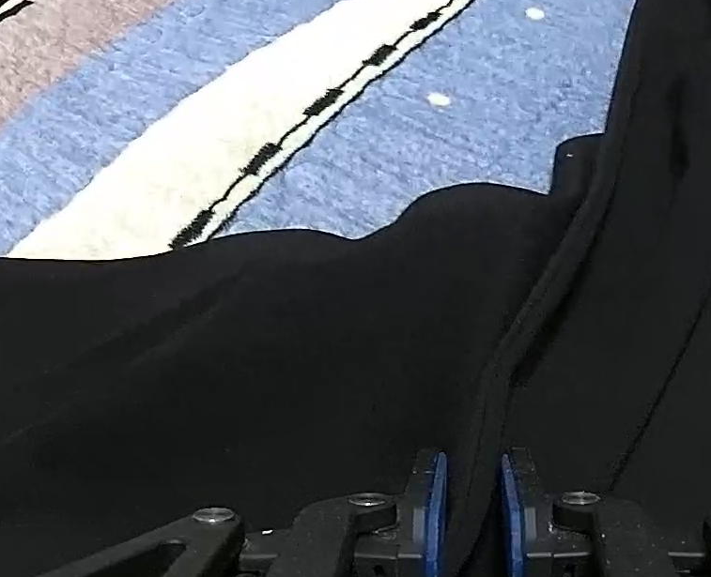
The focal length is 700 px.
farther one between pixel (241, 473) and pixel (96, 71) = Pixel (96, 71)
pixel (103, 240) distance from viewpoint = 24.4 cm
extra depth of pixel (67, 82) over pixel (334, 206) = 7.5 cm
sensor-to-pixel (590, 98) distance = 28.2 cm
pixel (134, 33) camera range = 34.2 cm
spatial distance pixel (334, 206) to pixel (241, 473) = 11.3 cm
